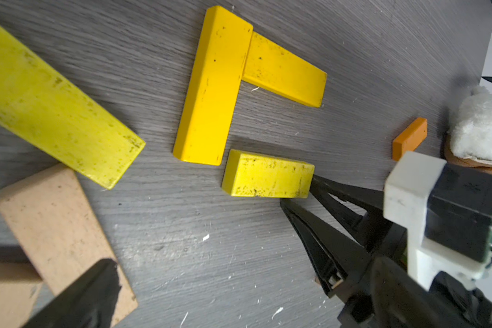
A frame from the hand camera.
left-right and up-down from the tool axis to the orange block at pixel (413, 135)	0.252 m to the right, then 0.094 m down.
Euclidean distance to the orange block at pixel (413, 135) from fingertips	0.380 m.
